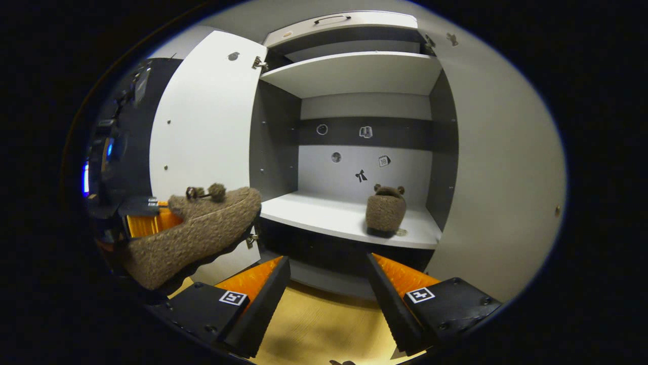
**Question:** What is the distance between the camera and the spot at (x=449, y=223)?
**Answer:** 20.2 centimeters.

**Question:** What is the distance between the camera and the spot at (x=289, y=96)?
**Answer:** 51.1 centimeters.

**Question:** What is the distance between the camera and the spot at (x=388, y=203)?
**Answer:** 26.0 centimeters.

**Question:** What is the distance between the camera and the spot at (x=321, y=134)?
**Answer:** 57.4 centimeters.

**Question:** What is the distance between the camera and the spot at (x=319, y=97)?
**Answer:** 54.9 centimeters.

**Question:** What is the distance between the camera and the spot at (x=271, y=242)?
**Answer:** 49.4 centimeters.

